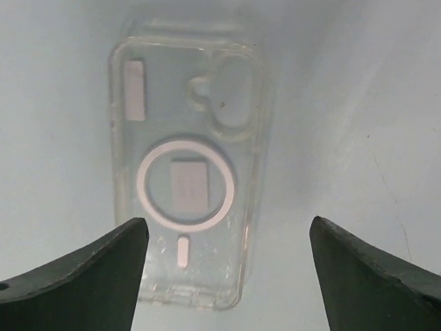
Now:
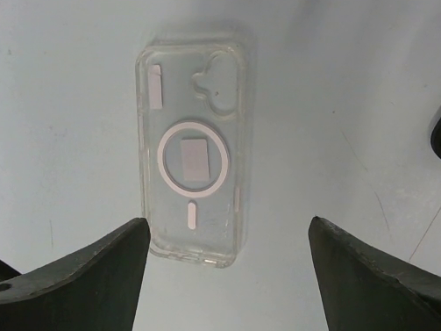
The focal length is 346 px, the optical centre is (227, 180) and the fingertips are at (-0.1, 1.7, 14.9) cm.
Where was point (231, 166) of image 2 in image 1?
[237, 195]
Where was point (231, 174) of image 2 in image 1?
[237, 205]
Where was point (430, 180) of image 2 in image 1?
out of view
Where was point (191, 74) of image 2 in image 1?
[188, 78]
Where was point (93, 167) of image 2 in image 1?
[37, 192]
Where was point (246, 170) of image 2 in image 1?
[257, 201]
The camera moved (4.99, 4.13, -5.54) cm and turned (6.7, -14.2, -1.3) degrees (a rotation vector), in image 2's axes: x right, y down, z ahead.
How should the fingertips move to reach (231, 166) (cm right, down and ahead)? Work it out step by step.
In image 1: (237, 195)
Lens distortion: small
Corrected for the turn = (237, 195) rotated by (-6.7, 14.2, 1.3) degrees = (325, 239)
Shift in x = 325 − 231 = 94 px
Pixels from centre = 325 − 227 = 98 px
Depth = (focal length × move right − pixels from centre × move ahead) / shift = (346 × 4.99 − 98 × (-5.54)) / 94 = (1726.54 − (-542.92)) / 94 = 2269.46 / 94 = 24.1 cm
Right of the camera = (x − centre x) × depth / focal length = (231 − 227) × 24.1 / 346 = 0.3 cm
Down from the camera = (y − centre y) × depth / focal length = (166 − 180) × 24.1 / 346 = -1.0 cm
From the fingertips = (right, down, depth) − fingertips = (0.3, -1.0, 24.1) − (-0.1, 1.7, 14.9) = (0.4, -2.7, 9.2) cm
Between the fingers? no
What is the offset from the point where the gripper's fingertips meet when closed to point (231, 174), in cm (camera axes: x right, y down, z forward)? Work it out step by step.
In image 1: (237, 205)
Lens distortion: small
Corrected for the turn = (237, 205) rotated by (-6.7, 14.2, 1.3) degrees = (325, 249)
Shift in x = 325 − 231 = 94 px
Pixels from centre = 325 − 227 = 98 px
Depth = (focal length × move right − pixels from centre × move ahead) / shift = (346 × 4.99 − 98 × (-5.54)) / 94 = (1726.54 − (-542.92)) / 94 = 2269.46 / 94 = 24.1 cm
Right of the camera = (x − centre x) × depth / focal length = (231 − 227) × 24.1 / 346 = 0.3 cm
Down from the camera = (y − centre y) × depth / focal length = (174 − 180) × 24.1 / 346 = -0.4 cm
From the fingertips = (right, down, depth) − fingertips = (0.3, -0.4, 24.1) − (-0.1, 1.7, 14.9) = (0.4, -2.1, 9.2) cm
Between the fingers? no
